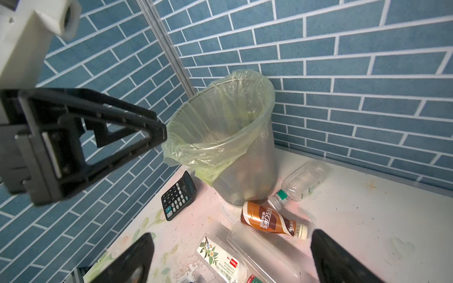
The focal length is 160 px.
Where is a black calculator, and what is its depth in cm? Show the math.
Pixel: (178, 194)
Endpoints: (163, 212), (192, 183)
Size in the image = sqrt((192 - 163)**2 + (212 - 183)**2) = 41 px
True size ~ 14.3 cm
Distance = focal length * true size / size in the image = 160 * 14.3 / 41 = 55.8 cm
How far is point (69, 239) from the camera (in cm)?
53.0
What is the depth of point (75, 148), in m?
0.11
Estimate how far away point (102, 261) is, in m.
0.55
